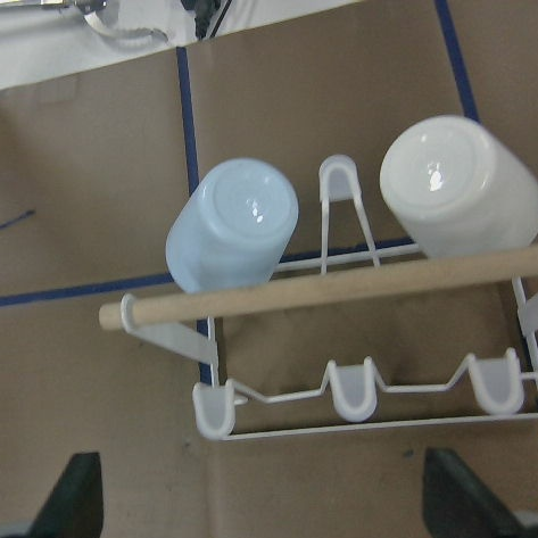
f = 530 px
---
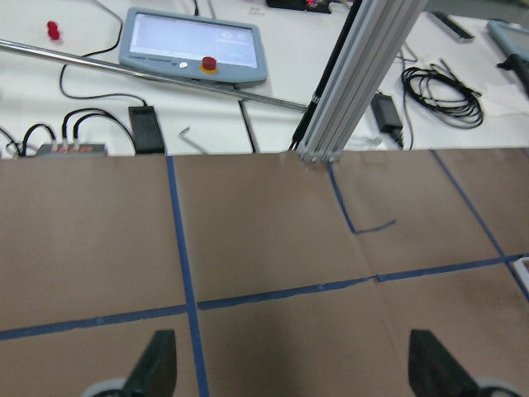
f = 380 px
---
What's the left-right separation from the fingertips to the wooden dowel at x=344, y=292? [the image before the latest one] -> 4.5 centimeters right.
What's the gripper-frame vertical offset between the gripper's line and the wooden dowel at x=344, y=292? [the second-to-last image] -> 4.0 centimeters up.
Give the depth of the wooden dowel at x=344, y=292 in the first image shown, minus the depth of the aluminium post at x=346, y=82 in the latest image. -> -23.9 centimeters.
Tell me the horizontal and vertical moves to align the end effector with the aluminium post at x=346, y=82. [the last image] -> 8.6 centimeters right; 16.8 centimeters up.
